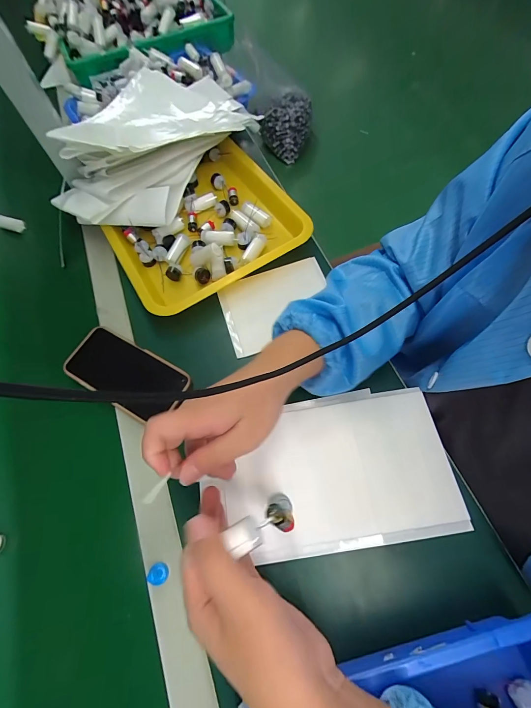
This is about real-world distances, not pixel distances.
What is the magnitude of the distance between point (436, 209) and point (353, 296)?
0.382ft

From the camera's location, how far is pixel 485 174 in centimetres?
26.6

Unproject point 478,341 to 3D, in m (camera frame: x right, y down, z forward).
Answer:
(0.179, -0.011, 0.272)

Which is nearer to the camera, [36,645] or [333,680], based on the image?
[333,680]

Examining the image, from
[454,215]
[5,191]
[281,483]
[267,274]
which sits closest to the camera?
[454,215]

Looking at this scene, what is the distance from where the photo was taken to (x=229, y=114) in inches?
21.66

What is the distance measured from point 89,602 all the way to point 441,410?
509mm

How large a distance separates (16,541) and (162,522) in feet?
0.690

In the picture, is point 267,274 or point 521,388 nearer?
point 521,388

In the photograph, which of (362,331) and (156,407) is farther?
(156,407)

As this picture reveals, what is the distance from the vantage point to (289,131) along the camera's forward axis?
169.3 cm

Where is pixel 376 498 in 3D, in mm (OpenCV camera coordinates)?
(118, 152, 342)

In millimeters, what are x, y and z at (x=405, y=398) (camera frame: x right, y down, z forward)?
(163, 52, 376)

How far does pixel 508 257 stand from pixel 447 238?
0.073 meters

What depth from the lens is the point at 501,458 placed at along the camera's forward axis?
27.7 centimetres

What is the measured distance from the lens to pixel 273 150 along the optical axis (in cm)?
172.5

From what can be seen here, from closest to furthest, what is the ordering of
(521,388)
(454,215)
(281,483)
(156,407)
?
(521,388), (454,215), (281,483), (156,407)

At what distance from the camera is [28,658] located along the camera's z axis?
0.368 metres

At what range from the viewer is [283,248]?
17.59 inches

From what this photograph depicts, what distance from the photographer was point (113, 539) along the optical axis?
476mm

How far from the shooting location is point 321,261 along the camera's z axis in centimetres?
48.2

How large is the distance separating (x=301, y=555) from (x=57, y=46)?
3.723 feet

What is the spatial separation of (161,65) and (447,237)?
693 millimetres
